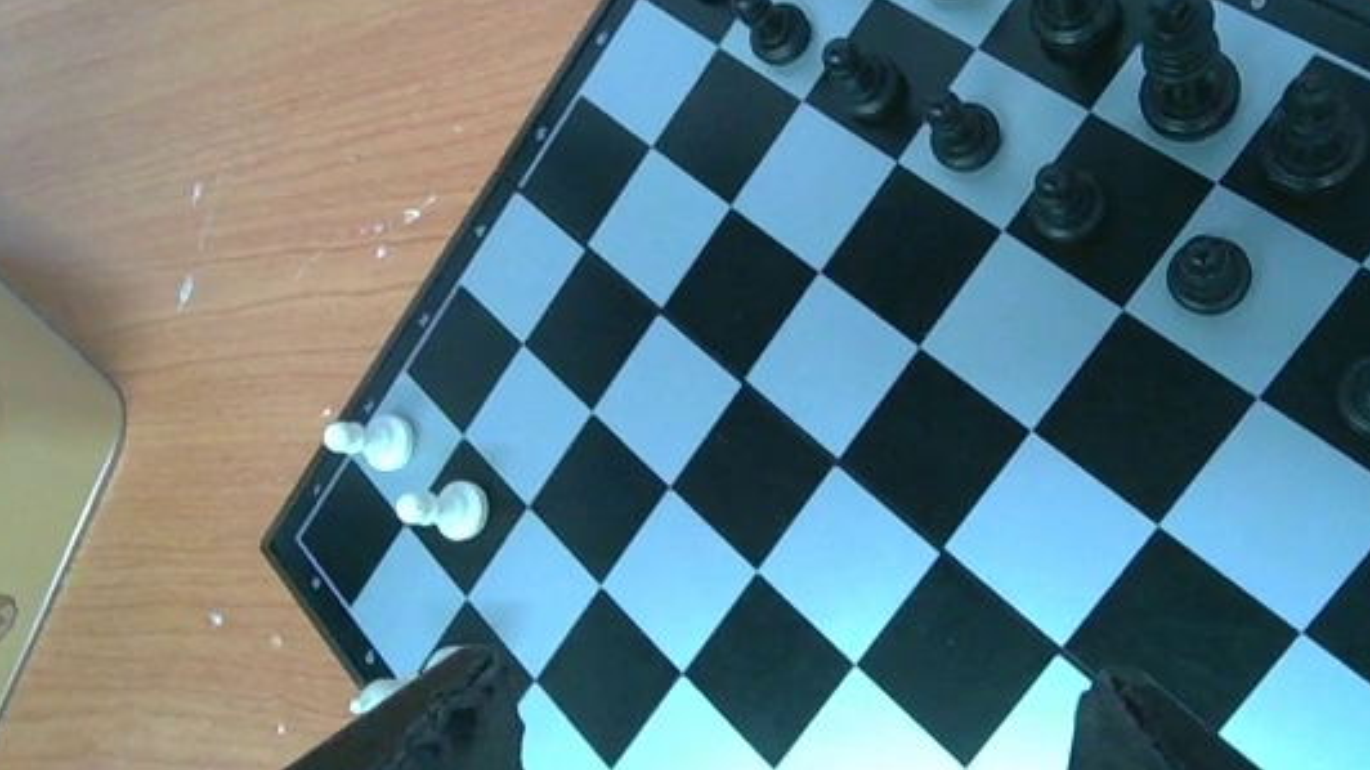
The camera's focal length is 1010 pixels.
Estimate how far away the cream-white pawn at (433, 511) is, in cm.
26.9
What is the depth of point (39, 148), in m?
0.43
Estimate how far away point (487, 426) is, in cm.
27.8
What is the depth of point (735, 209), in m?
0.25
